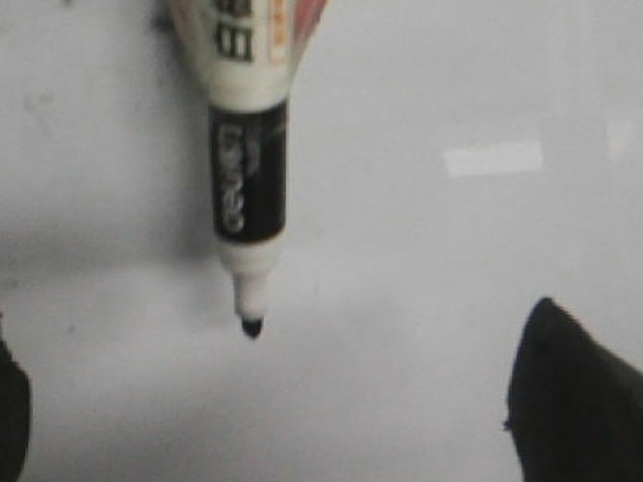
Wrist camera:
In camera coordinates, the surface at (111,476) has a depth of 0.229 m.
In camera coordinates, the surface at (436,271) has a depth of 0.197 m.
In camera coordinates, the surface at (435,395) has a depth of 0.228 m.
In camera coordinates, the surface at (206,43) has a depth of 0.123 m.
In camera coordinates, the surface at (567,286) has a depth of 0.208 m.
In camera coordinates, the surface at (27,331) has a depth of 0.187 m.
